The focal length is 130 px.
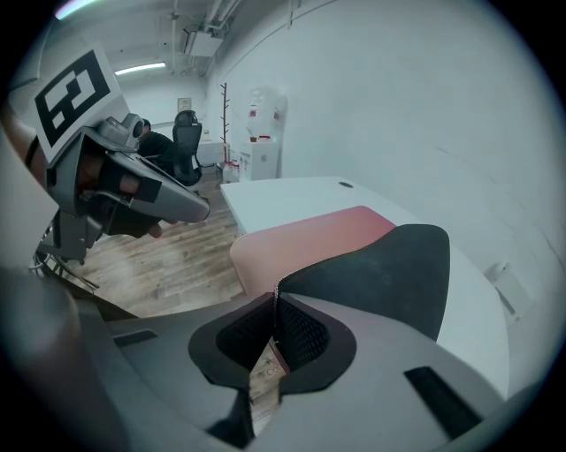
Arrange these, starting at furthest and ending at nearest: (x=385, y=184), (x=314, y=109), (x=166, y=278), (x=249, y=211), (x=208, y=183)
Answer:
1. (x=208, y=183)
2. (x=166, y=278)
3. (x=314, y=109)
4. (x=385, y=184)
5. (x=249, y=211)

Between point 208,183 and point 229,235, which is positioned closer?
point 229,235

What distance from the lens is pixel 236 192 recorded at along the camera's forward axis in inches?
13.96

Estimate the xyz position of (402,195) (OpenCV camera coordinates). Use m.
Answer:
(0.596, -0.155, 0.521)

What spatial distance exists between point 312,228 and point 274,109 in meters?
1.203

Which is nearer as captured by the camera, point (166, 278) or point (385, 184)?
point (385, 184)

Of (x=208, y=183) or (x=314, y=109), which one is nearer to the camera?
(x=314, y=109)

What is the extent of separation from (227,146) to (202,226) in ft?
4.673

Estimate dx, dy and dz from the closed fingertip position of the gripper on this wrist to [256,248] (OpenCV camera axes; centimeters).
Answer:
(-3.1, -2.0, 9.2)

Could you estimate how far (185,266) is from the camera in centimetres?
96.2

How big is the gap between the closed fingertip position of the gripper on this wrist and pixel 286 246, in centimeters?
10.4

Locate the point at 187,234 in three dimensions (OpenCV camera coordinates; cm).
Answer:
(-101.0, 8.0, 125.7)

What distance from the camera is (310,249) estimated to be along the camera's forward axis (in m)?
0.208

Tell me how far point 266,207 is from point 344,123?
76.6 centimetres

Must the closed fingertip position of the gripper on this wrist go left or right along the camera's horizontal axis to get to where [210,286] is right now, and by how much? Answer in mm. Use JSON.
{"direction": "left", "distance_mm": 519}

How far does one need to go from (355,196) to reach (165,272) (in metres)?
1.393

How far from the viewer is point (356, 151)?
0.641m

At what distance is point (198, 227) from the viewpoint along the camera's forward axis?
4.472 ft

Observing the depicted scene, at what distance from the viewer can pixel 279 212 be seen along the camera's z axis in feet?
0.960

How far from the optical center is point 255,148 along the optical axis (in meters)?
1.020

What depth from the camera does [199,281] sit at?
884 millimetres

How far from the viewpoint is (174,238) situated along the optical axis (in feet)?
3.876

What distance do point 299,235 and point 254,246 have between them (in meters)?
0.081

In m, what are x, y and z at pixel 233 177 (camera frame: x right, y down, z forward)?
(-0.653, -0.668, 1.709)

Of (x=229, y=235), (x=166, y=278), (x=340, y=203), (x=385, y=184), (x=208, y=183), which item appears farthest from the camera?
(x=208, y=183)

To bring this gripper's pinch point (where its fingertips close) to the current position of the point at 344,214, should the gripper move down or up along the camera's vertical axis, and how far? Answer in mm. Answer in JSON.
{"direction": "up", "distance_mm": 83}

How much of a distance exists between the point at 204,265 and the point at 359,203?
1.149 m
